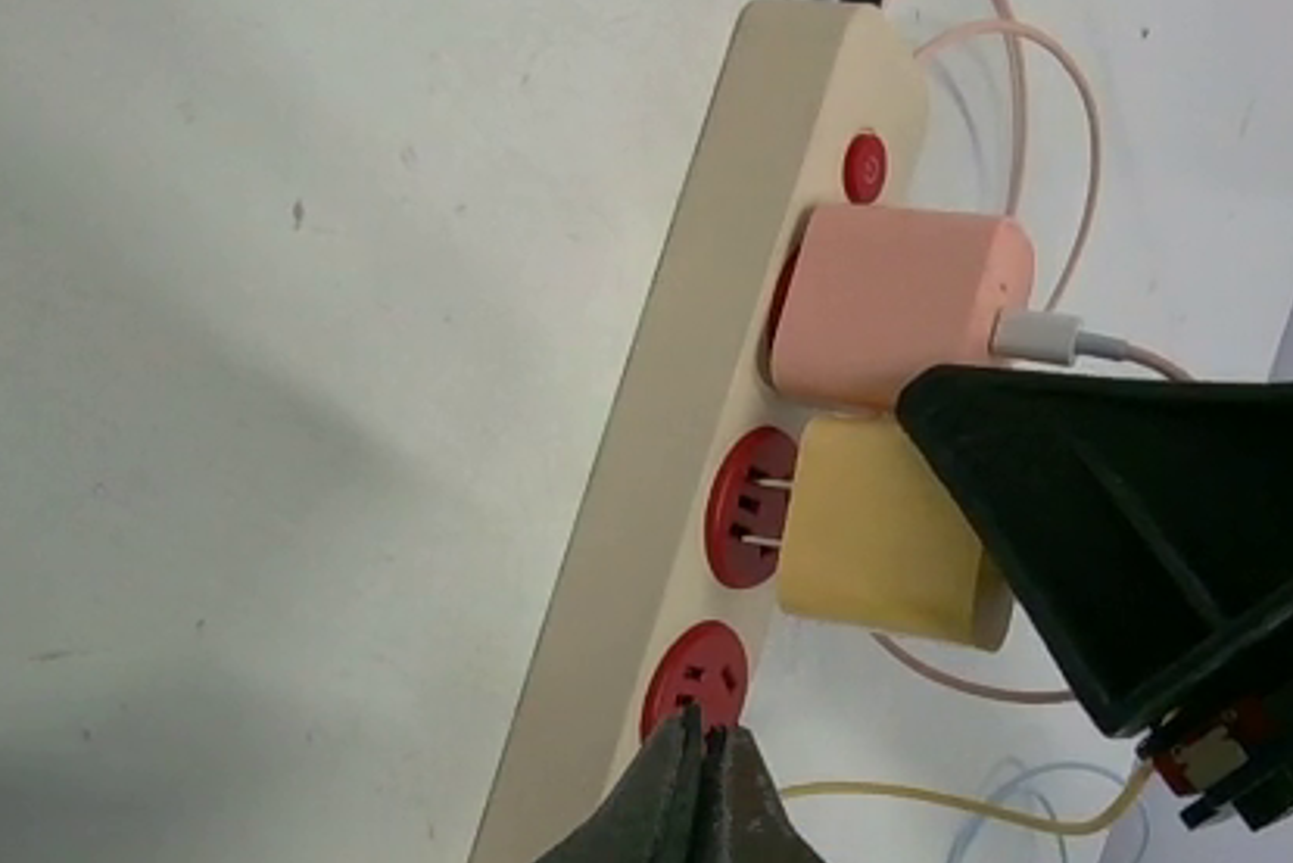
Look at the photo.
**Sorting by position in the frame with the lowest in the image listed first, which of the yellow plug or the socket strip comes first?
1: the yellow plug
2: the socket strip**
1

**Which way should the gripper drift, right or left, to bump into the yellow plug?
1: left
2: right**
2

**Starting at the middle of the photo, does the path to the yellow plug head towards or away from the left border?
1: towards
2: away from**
2

